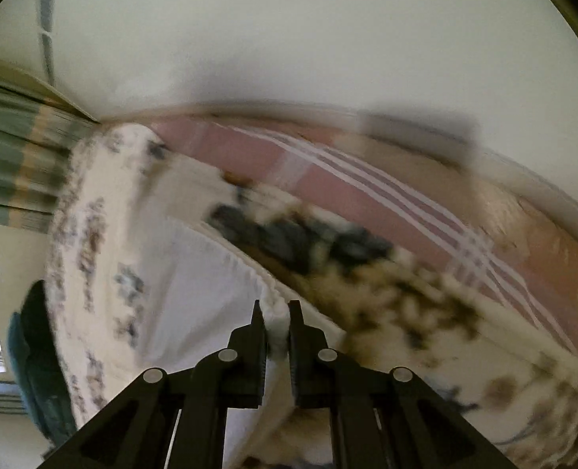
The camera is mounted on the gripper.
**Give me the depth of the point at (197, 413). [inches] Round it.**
2

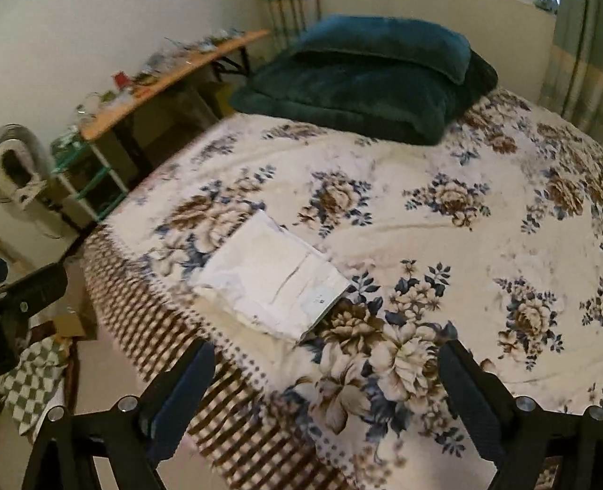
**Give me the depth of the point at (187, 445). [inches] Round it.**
15

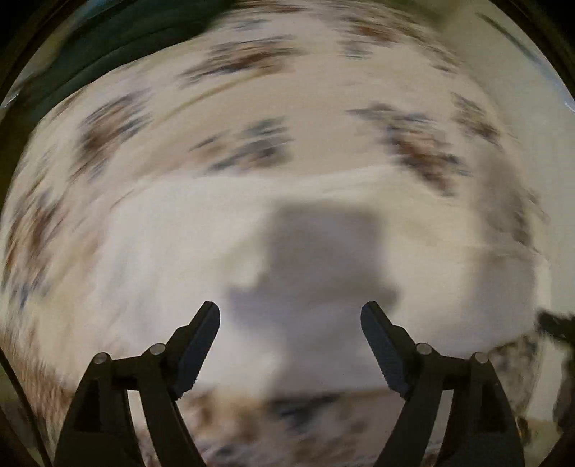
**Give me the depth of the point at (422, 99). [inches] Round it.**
9

